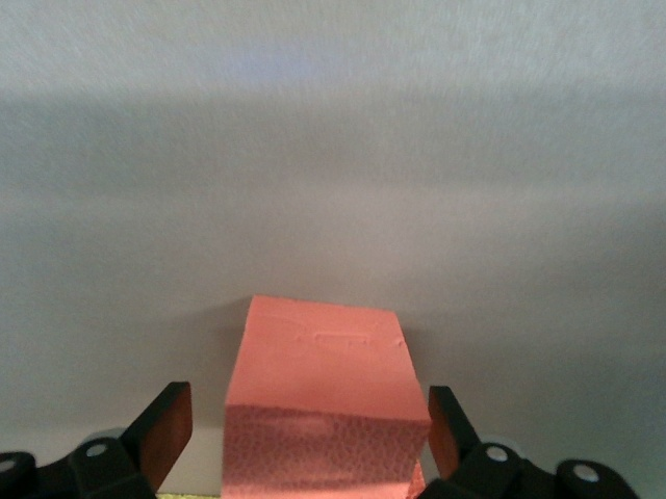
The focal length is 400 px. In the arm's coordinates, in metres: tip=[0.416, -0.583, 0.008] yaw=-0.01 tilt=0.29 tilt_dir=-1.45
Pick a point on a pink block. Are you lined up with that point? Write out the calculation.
Pink block: at (329, 420)
Spot straight below the gripper: (311, 379)
Offset right in the picture ≈ 0.007 m
Offset up in the picture ≈ 0.033 m, ignoring height (the point only appears below the landing spot because of the viewpoint)
Picture right, in the arm's axes = (cos(yaw), sin(yaw)) = (cos(-0.01), sin(-0.01)) = (1.000, -0.010)
Picture up, in the arm's axes = (-sin(yaw), cos(yaw)) = (0.010, 1.000)
Move = offset right · picture right + offset up · picture up = 0.007 · (1.000, -0.010) + 0.033 · (0.010, 1.000) = (0.007, 0.033) m
Goal = tip + move = (0.416, -0.583) + (0.007, 0.033) = (0.423, -0.550) m
Distance to move = √(0.007² + 0.033²) = 0.034 m
Lined up (within 0.02 m)? 0.034 ≥ 0.02, so no
